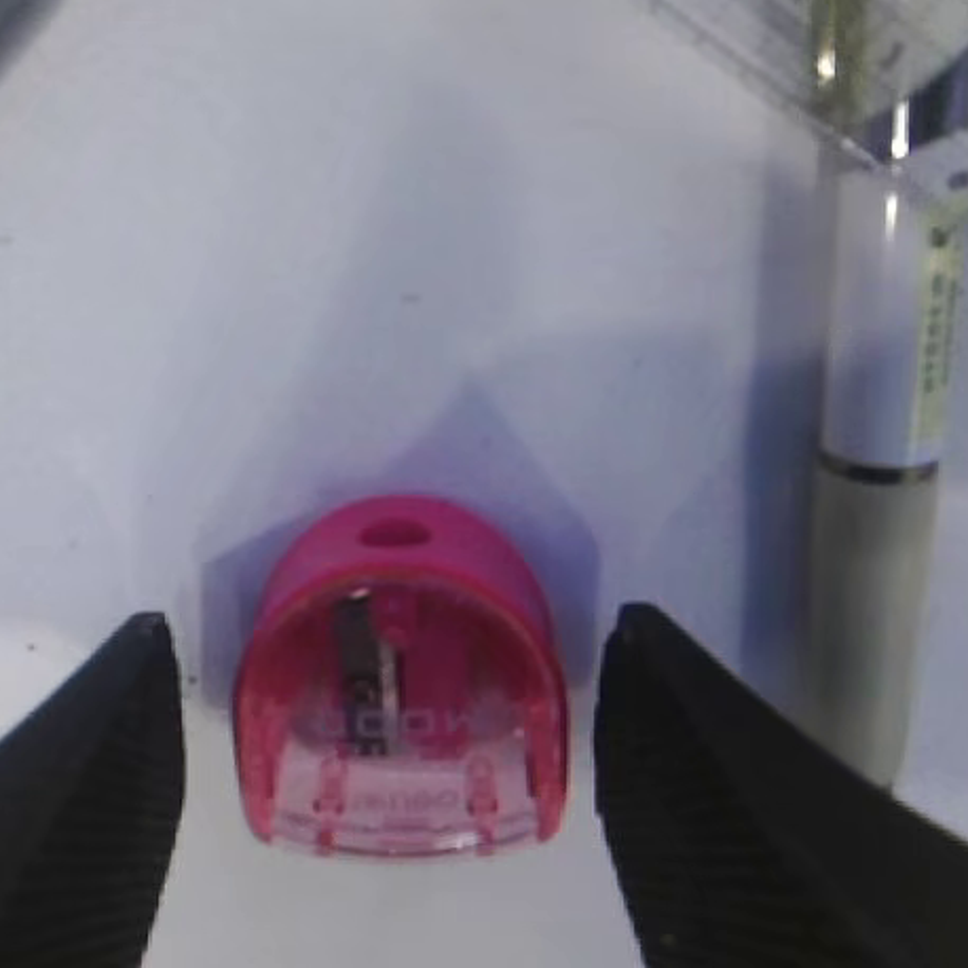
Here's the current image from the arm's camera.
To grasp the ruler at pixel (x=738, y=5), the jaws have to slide right.
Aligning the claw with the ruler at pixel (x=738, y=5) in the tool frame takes 3.5 cm right and 6.8 cm up.
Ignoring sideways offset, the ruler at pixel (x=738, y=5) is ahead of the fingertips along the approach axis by 0.9 cm.
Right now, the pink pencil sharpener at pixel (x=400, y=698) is 1.0 cm from the gripper tips.
